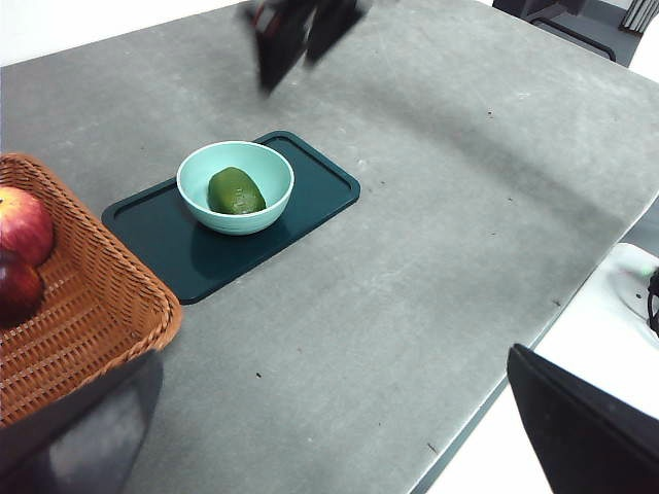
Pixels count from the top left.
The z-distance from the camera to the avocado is 50.1 cm.
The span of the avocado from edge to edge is 5.6 cm.
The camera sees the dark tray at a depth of 57.5 cm.
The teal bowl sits 51.8 cm from the camera.
